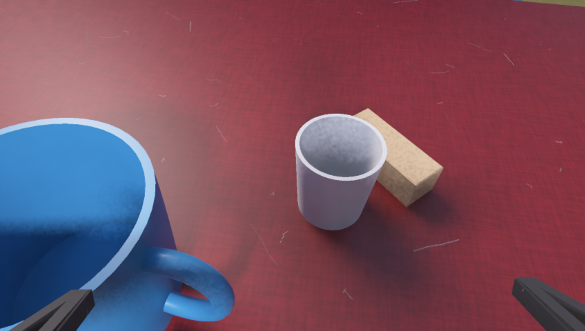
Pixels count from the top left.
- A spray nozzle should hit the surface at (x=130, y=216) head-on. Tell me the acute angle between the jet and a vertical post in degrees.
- 85 degrees.
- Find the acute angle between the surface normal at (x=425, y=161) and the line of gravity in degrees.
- 0 degrees.
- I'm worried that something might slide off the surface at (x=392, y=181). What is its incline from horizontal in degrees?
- 90 degrees.
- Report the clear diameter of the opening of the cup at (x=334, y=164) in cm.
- 4.5 cm.
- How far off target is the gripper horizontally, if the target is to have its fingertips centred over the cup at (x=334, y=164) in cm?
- 10.5 cm.
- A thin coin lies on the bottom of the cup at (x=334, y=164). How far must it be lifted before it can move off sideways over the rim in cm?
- 4.6 cm.
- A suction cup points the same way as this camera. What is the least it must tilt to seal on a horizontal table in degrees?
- 40 degrees.
